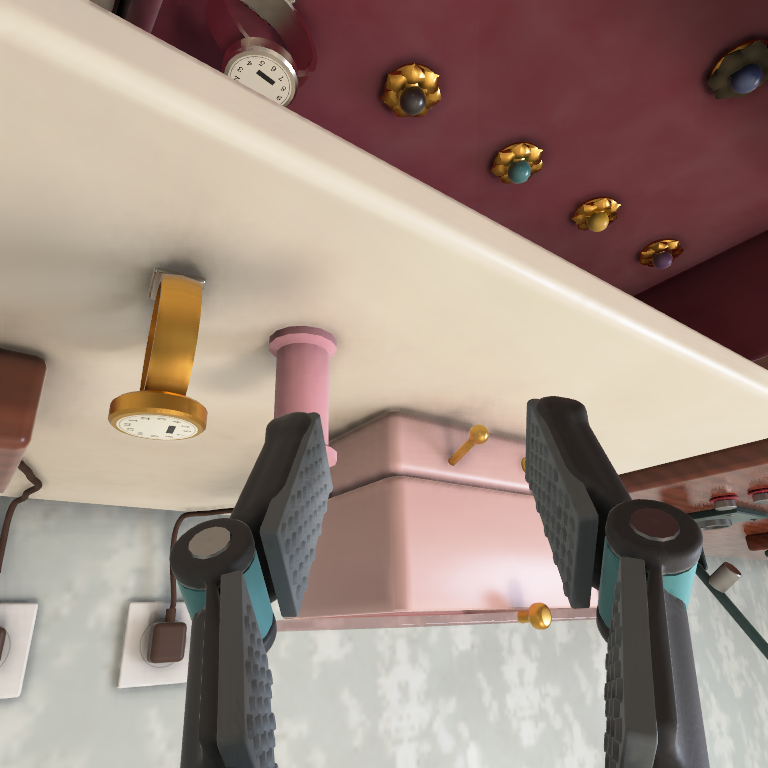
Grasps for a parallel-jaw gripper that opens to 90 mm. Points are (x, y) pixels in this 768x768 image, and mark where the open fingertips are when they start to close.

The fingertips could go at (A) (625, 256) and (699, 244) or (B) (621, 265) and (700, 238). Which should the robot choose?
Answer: B

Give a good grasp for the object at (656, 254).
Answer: [[622, 264], [700, 239]]

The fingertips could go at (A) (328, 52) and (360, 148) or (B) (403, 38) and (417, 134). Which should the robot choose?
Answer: B

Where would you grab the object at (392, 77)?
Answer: [[363, 96], [460, 84]]

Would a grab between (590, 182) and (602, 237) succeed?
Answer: Yes

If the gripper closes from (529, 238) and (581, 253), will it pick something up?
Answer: No

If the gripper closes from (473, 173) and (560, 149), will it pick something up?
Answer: Yes

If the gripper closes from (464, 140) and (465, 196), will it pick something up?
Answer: No

